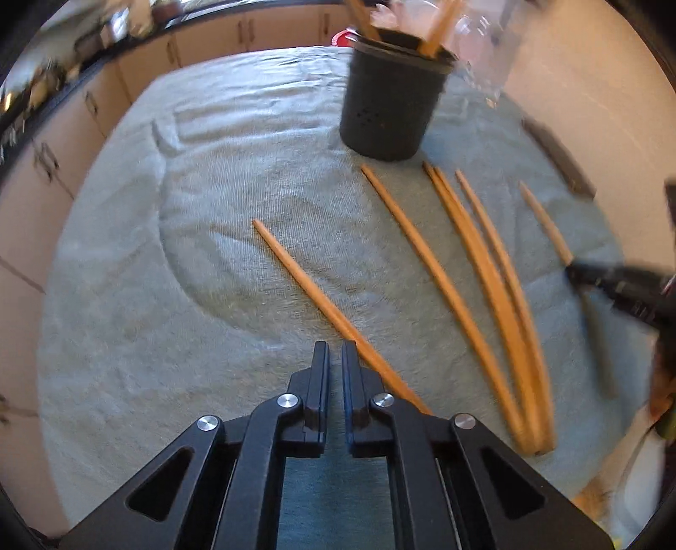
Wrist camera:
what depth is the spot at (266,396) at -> 12.0 cm.
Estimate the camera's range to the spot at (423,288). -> 15.2 cm.
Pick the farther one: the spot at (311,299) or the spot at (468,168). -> The spot at (468,168).
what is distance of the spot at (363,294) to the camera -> 14.8 cm.
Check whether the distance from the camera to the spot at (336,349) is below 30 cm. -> Yes.
